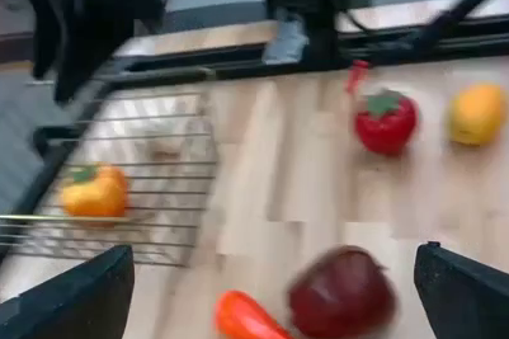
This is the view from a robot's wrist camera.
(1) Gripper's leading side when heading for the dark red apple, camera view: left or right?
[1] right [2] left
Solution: 1
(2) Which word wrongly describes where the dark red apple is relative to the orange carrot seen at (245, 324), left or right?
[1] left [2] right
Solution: 1
